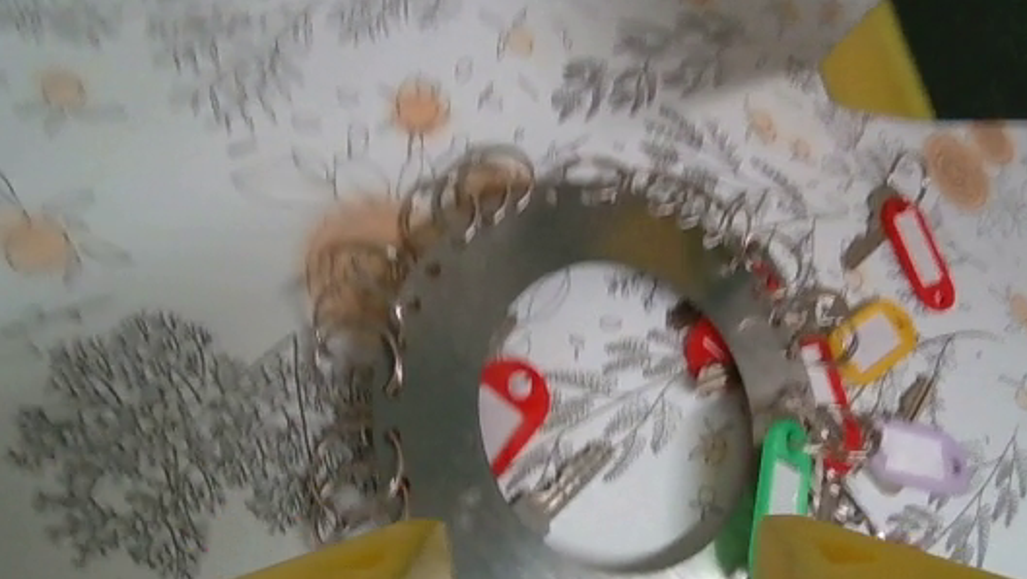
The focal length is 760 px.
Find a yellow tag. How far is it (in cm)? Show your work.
Location: (878, 339)
Opposite edges: (852, 317), (891, 365)
Size in the image = sqrt((891 - 852)**2 + (365 - 317)**2) = 62 px
True size ~ 2.2 cm
Distance = focal length * true size / size in the image = 760 * 2.2 / 62 = 27.0 cm
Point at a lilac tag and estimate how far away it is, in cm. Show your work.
Location: (917, 455)
Opposite edges: (915, 487), (927, 426)
Size in the image = sqrt((927 - 915)**2 + (487 - 426)**2) = 62 px
True size ~ 2.2 cm
Distance = focal length * true size / size in the image = 760 * 2.2 / 62 = 27.0 cm
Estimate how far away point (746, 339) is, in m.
0.241
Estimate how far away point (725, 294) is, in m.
0.242
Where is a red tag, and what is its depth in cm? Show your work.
Location: (921, 261)
Opposite edges: (891, 197), (944, 309)
Size in the image = sqrt((944 - 891)**2 + (309 - 197)**2) = 124 px
True size ~ 5.0 cm
Distance = focal length * true size / size in the image = 760 * 5.0 / 124 = 30.6 cm
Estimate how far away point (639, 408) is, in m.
0.224
